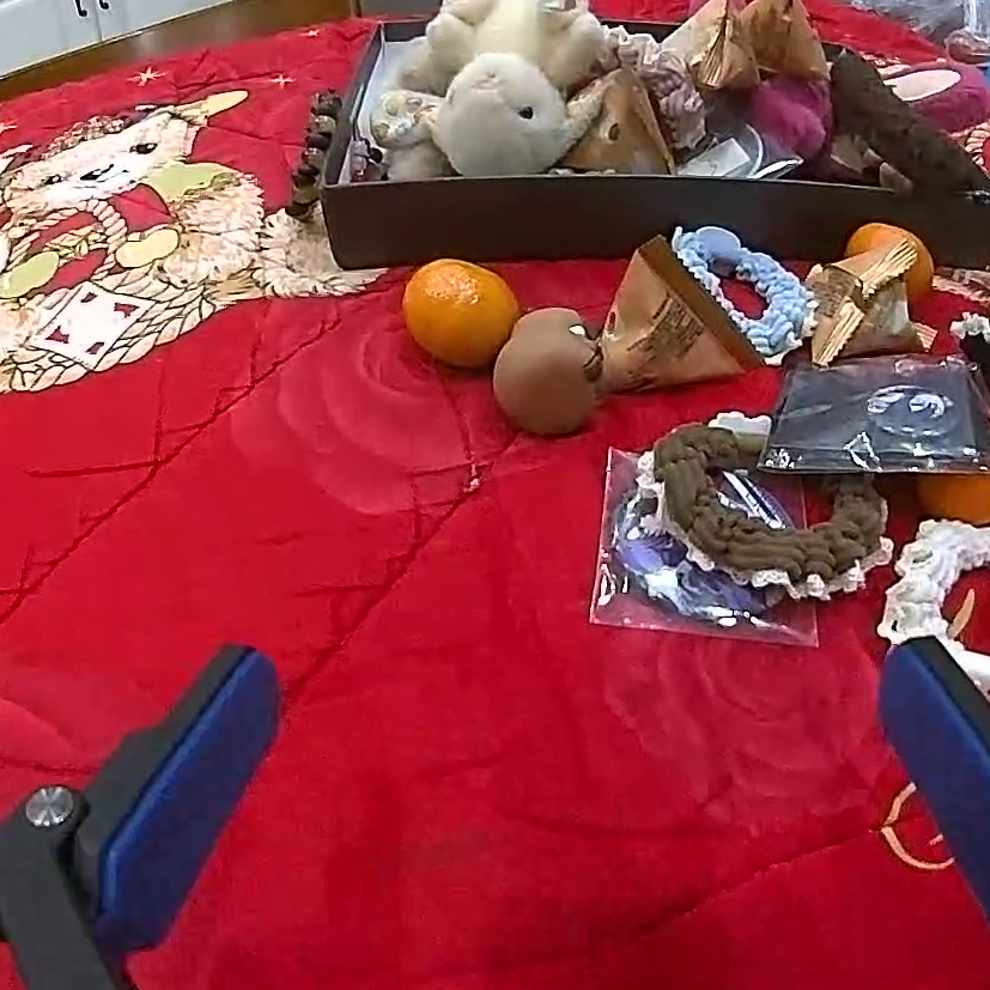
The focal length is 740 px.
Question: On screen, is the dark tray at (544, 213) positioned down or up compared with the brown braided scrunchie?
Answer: up

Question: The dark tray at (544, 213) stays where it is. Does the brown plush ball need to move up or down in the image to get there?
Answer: up

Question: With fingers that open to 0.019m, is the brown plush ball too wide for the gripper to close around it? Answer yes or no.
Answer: yes

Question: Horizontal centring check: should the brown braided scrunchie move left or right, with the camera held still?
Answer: left

